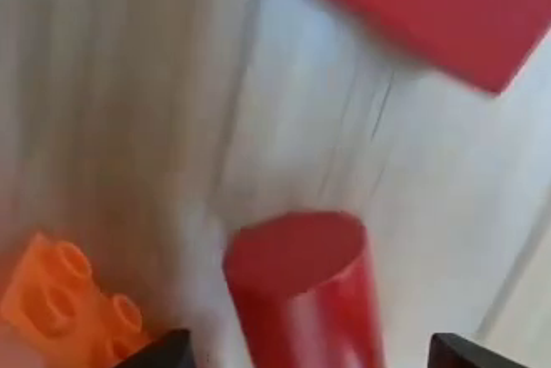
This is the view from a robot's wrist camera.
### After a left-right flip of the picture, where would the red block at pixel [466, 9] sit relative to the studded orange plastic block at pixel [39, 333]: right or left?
left

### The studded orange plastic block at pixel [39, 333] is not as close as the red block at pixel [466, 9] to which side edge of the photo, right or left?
right

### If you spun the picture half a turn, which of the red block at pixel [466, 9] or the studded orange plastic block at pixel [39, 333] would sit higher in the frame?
the studded orange plastic block

